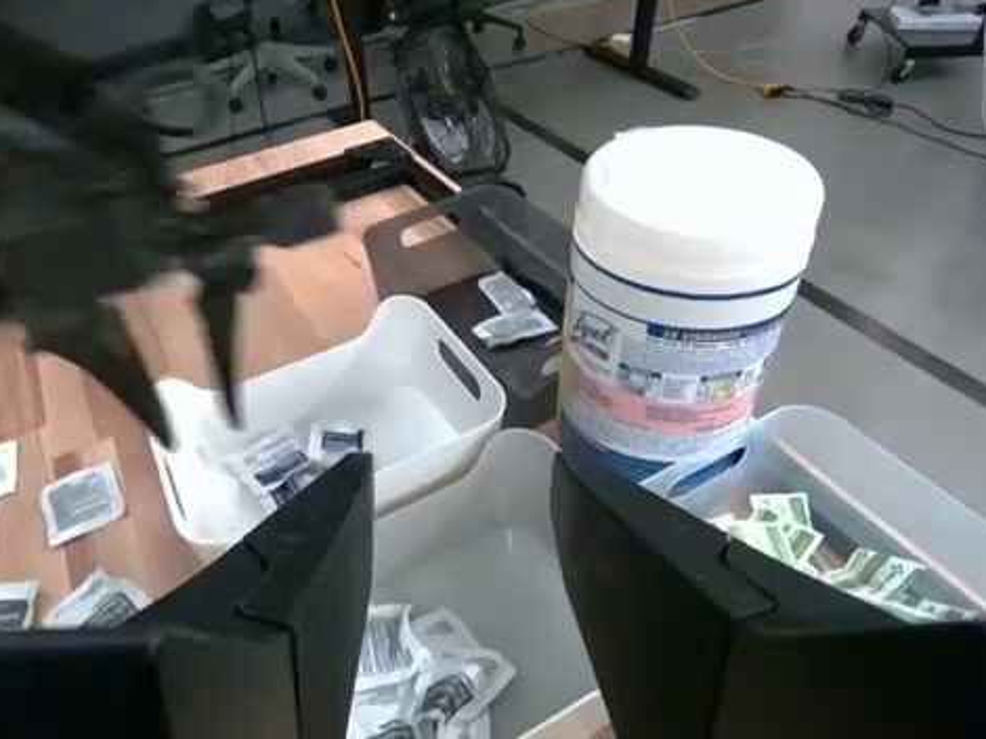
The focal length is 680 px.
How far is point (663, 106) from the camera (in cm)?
284.6
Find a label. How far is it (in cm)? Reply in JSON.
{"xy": [661, 381], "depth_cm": 32.4}
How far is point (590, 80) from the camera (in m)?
3.110
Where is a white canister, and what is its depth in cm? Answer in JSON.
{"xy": [699, 202], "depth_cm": 28.5}
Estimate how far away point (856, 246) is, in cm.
201.7
